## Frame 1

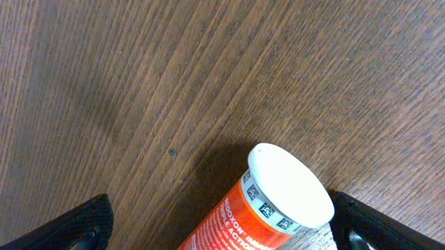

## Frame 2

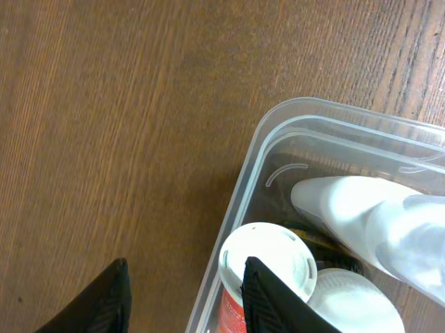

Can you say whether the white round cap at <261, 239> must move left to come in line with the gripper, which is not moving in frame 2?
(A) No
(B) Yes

B

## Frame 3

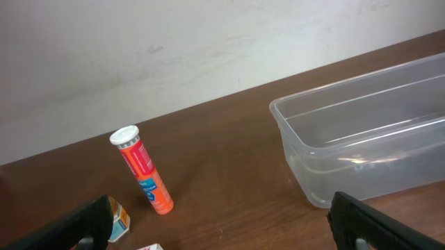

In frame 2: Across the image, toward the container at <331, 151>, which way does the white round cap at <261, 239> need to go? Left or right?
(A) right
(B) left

A

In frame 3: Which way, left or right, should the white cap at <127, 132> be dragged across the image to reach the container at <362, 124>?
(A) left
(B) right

B

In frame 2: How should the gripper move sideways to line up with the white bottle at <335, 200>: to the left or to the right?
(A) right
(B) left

A

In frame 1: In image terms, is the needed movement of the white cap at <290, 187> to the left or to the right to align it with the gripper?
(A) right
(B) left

B

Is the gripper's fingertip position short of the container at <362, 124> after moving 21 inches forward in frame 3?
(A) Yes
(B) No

B

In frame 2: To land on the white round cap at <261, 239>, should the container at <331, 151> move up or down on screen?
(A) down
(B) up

A

